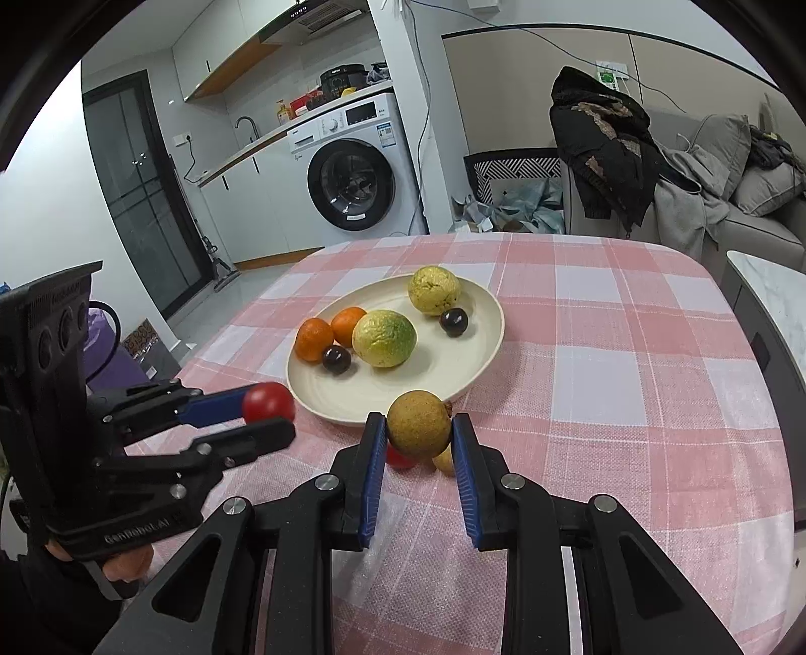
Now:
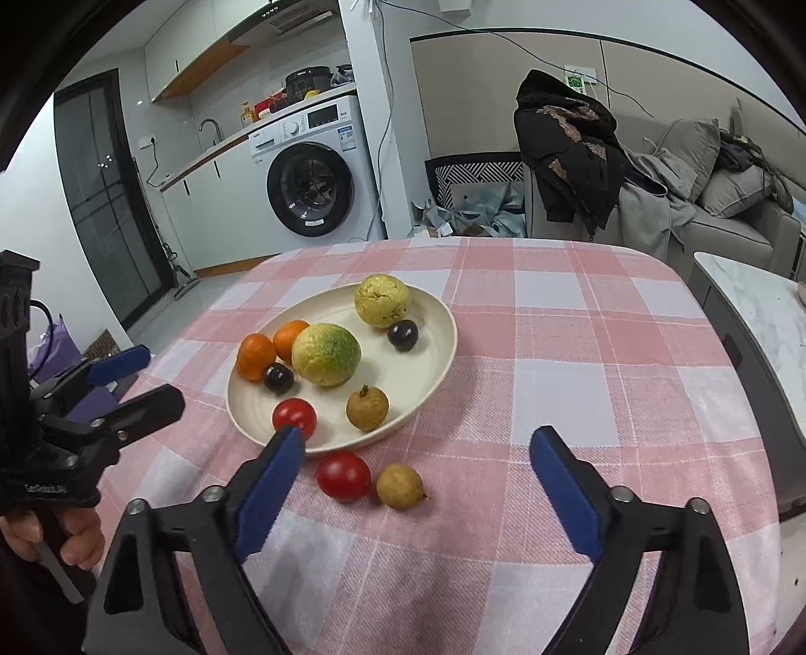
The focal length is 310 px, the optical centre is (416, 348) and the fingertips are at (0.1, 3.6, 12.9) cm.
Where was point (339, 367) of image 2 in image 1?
[398, 349]
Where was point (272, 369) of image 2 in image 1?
[331, 350]
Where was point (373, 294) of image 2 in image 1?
[427, 284]
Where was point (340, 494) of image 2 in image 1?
[396, 463]
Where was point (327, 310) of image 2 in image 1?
[380, 299]
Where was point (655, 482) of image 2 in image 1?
[679, 461]
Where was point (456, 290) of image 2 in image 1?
[500, 282]
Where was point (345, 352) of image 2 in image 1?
[404, 336]
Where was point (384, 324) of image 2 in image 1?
[436, 312]
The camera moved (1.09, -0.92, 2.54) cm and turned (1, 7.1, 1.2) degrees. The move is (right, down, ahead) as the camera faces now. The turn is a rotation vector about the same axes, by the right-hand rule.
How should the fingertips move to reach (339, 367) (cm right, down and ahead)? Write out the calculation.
Same point in image 1: (398, 349)
Lens distortion: too large to triangulate
Depth by eye ≈ 23.6 cm
Right of the camera = (x - centre x) × depth / focal length = (339 - 416) × 23.6 / 310 = -5.9 cm
Down from the camera = (y - centre y) × depth / focal length = (367 - 348) × 23.6 / 310 = 1.4 cm
Offset = (right, down, depth) - fingertips = (-5.9, 1.4, 23.6) - (0.1, 3.6, 12.9) = (-6.0, -2.2, 10.7) cm
Between the fingers? no
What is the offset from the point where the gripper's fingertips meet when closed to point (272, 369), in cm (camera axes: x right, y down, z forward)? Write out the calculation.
Same point in image 1: (331, 350)
Lens distortion: too large to triangulate
Depth by eye ≈ 24.9 cm
Right of the camera ≈ -12.6 cm
Down from the camera ≈ 1.8 cm
Offset = (right, down, depth) - fingertips = (-12.6, 1.8, 24.9) - (0.1, 3.6, 12.9) = (-12.7, -1.8, 12.0) cm
Between the fingers? no
